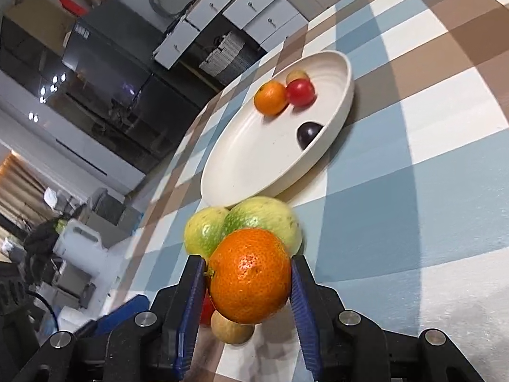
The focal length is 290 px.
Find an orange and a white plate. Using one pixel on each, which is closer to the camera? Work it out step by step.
Orange: at (249, 267), depth ≈ 10.7 cm
White plate: at (256, 156), depth ≈ 30.8 cm
Depths: 10.7 < 30.8
Answer: orange
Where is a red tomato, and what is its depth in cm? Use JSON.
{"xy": [301, 94], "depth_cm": 27.4}
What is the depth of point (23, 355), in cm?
11.7
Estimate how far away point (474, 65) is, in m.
0.140
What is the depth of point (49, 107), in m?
2.562
